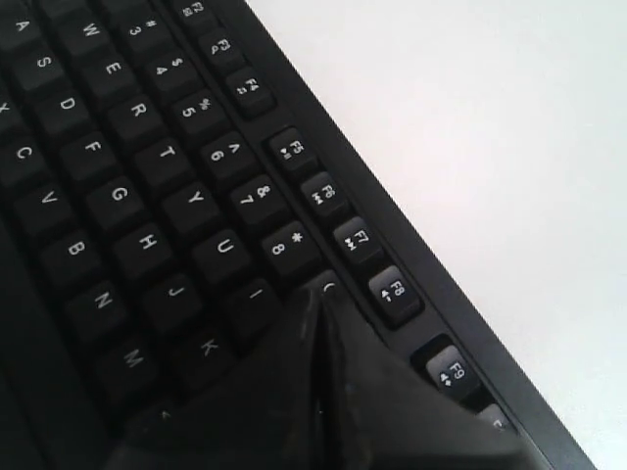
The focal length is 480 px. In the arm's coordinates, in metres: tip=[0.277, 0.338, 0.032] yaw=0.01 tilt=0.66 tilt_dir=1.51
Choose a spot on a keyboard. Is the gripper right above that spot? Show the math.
Keyboard: pixel (172, 196)
Where the gripper would land: (311, 354)
Error right in the image ≈ -0.046 m
Error up in the image ≈ 0.048 m
Image right, in the arm's axes = (cos(yaw), sin(yaw)) = (cos(0.01), sin(0.01)) = (1.000, 0.010)
Image up, in the arm's axes = (-sin(yaw), cos(yaw)) = (-0.010, 1.000)
Move = error right × image right + error up × image up = -0.046 × (1.000, 0.010) + 0.048 × (-0.010, 1.000) = (-0.046, 0.048) m
New position = tip + move = (0.277, 0.338) + (-0.046, 0.048) = (0.231, 0.386) m
Distance to move = √((-0.046)² + 0.048²) = 0.066 m
Lined up (within 0.02 m)? 0.066 ≥ 0.02, so no
